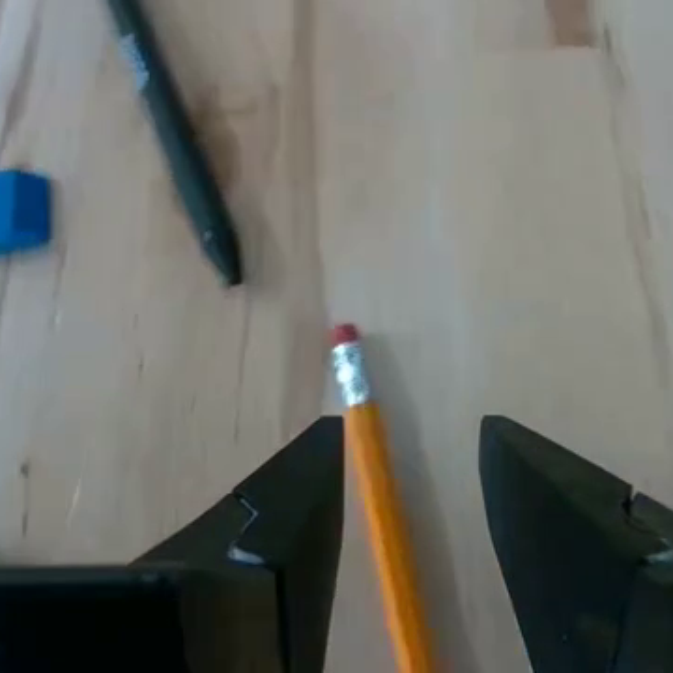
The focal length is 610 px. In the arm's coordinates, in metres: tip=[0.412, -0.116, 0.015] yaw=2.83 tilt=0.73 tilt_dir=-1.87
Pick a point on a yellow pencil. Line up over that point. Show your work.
Yellow pencil: pixel (369, 449)
Where the gripper would land: (414, 479)
Error right in the image ≈ -0.010 m
Error up in the image ≈ 0.006 m
Image right, in the arm's axes = (cos(yaw), sin(yaw)) = (cos(2.83), sin(2.83)) = (-0.952, 0.307)
Image up, in the arm's axes = (-sin(yaw), cos(yaw)) = (-0.307, -0.952)
Move = error right · image right + error up · image up = -0.010 · (-0.952, 0.307) + 0.006 · (-0.307, -0.952) = (0.008, -0.009) m
Goal = tip + move = (0.412, -0.116) + (0.008, -0.009) = (0.420, -0.125) m
Length of the move = √(0.008² + (-0.009)²) = 0.012 m
Lined up to begin with (within 0.02 m)? 0.012 < 0.02, so yes
